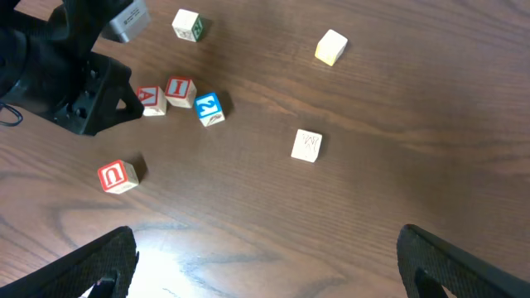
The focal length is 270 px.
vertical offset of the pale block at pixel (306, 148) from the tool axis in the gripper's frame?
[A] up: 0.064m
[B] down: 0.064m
B

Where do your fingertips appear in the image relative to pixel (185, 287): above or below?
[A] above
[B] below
A

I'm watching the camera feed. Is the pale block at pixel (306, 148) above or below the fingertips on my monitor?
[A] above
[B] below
A

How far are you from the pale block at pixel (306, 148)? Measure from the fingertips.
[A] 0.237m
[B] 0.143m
A

